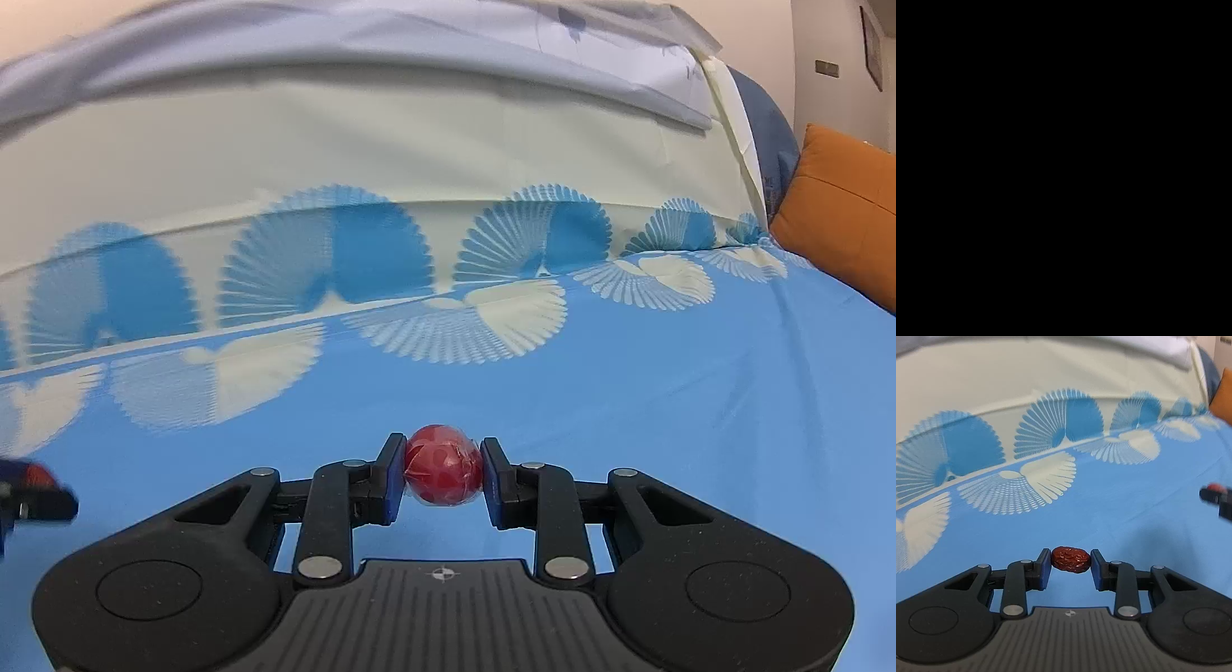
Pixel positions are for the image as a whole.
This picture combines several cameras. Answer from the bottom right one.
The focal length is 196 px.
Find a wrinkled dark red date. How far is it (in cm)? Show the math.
Position in the image: (1071, 562)
Opposite edges: (1069, 572), (1073, 547)
Apparent size = sqrt((1073 - 1069)**2 + (572 - 547)**2) = 25 px
Physical size ~ 1.8 cm
Depth = focal length * physical size / apparent size = 196 * 1.8 / 25 = 14.1 cm
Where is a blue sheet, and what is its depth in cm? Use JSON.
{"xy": [1130, 520], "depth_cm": 34.4}
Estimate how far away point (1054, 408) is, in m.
0.44
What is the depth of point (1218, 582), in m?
0.24
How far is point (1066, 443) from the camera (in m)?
0.51
